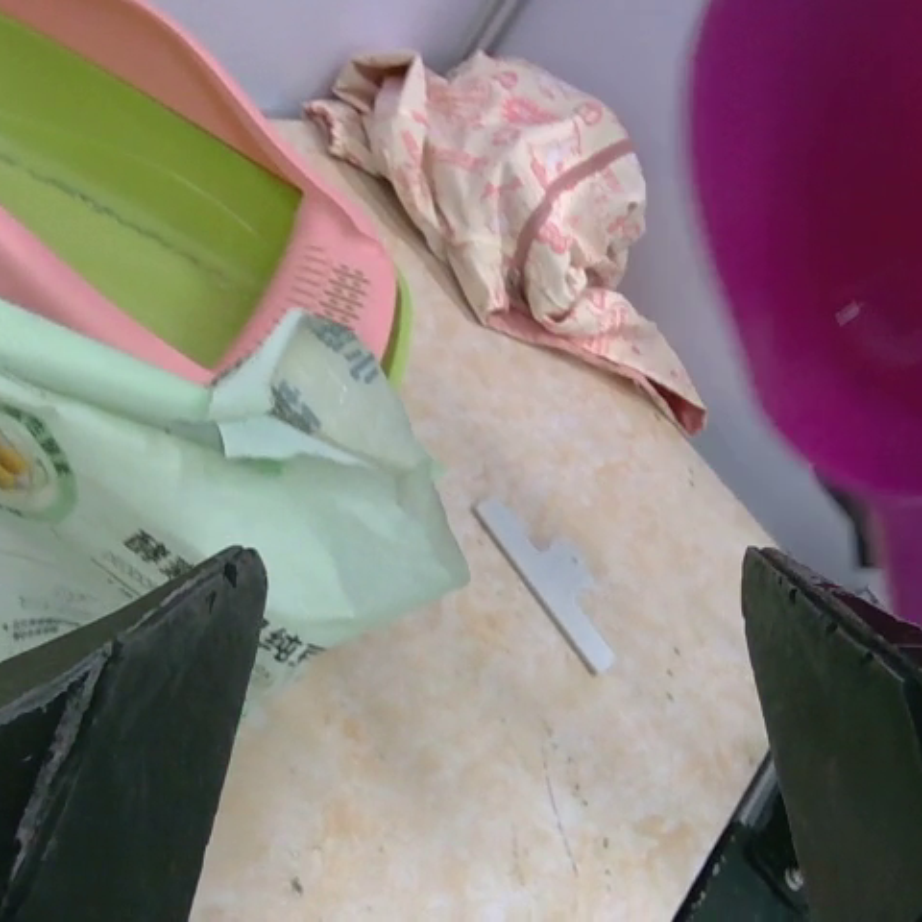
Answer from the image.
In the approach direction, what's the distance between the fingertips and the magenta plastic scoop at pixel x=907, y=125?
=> approx. 4.8 centimeters
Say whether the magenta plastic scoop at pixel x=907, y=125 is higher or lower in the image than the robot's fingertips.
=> higher
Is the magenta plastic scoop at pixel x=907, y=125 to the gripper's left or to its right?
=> right
